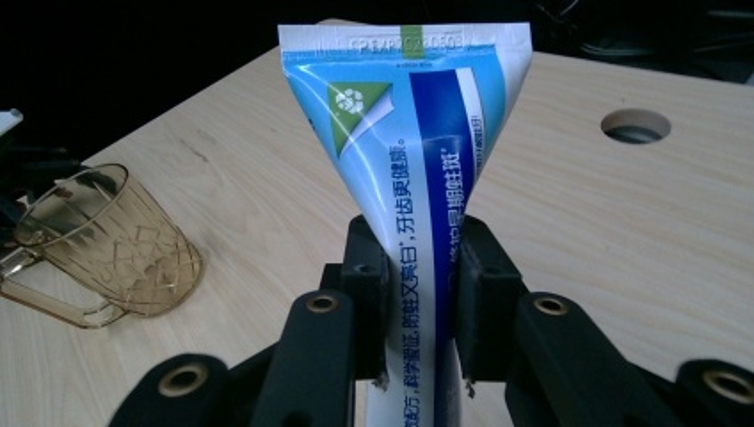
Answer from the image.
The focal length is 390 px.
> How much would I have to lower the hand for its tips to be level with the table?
6 inches
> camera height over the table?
9 inches
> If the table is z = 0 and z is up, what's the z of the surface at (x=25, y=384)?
0 inches
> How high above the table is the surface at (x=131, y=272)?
2 inches
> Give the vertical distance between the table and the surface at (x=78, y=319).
1 inch
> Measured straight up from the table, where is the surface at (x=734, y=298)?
0 inches
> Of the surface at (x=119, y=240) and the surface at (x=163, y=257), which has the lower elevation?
the surface at (x=163, y=257)
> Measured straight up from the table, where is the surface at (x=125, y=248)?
3 inches
